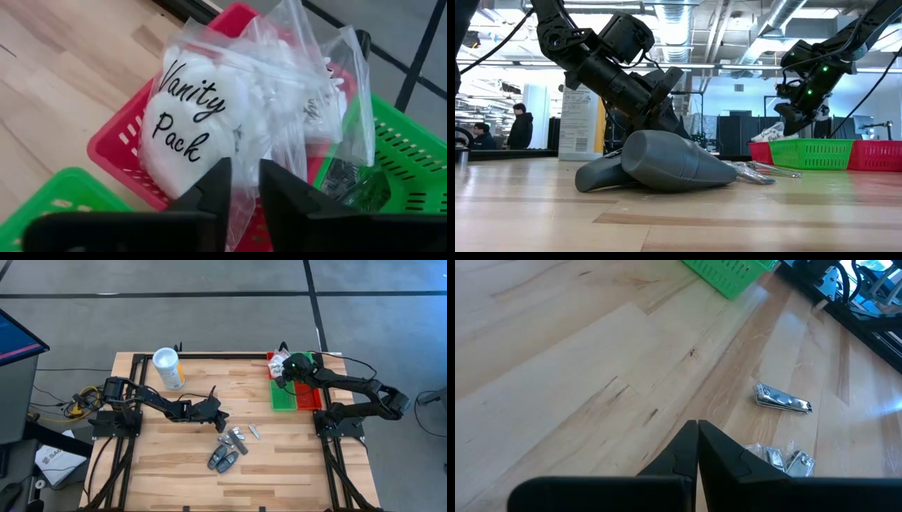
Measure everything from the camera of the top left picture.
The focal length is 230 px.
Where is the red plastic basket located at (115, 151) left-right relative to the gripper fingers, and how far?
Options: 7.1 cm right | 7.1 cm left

7.1 cm left

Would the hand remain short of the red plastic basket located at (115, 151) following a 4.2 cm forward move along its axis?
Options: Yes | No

No

